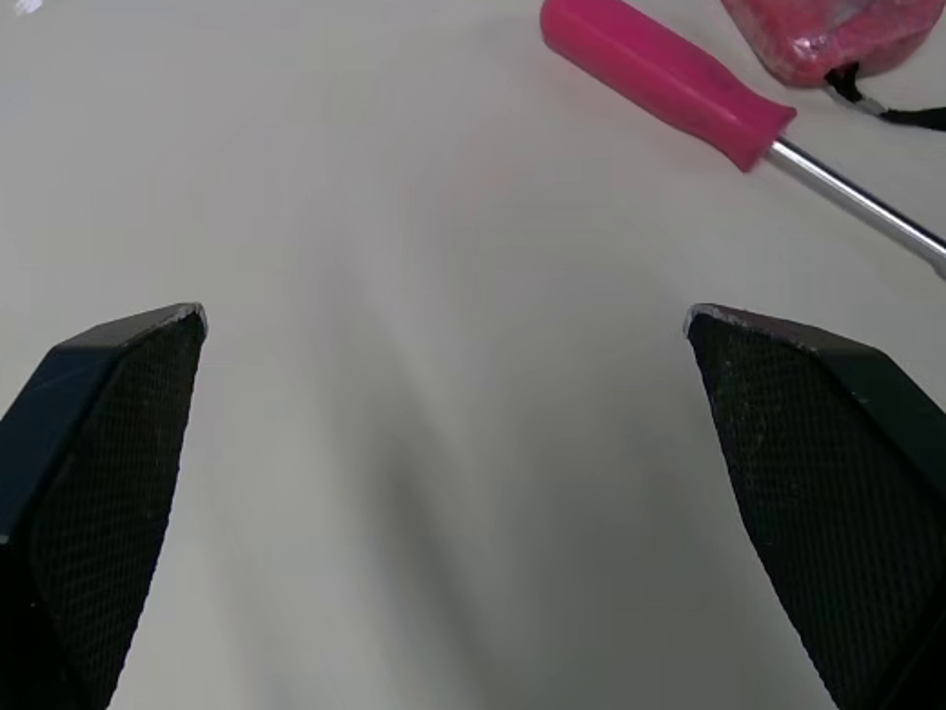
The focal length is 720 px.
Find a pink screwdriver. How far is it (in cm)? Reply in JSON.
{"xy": [667, 75], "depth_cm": 21.7}
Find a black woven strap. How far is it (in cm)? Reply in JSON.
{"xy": [934, 118], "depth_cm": 21.7}
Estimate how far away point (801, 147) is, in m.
0.219
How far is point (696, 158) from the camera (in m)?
0.218
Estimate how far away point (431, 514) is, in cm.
17.9
